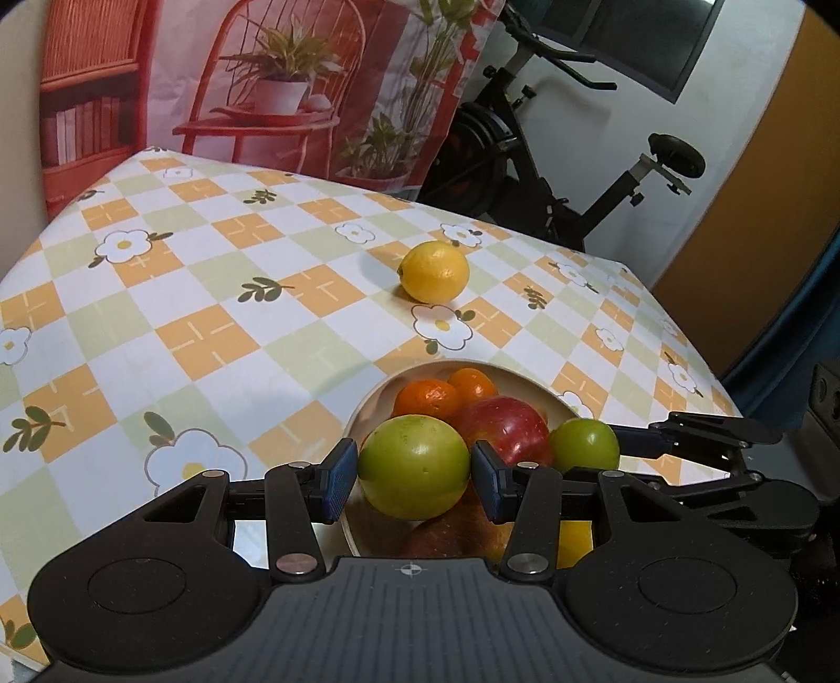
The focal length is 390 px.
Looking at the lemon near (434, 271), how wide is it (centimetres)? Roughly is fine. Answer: 6 cm
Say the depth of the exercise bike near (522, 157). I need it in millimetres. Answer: 1224 mm
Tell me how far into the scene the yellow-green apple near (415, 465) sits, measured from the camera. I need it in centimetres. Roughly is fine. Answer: 14 cm
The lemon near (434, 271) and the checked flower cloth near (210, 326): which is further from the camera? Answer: the lemon
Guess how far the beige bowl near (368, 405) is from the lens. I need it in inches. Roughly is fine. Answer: 9 in
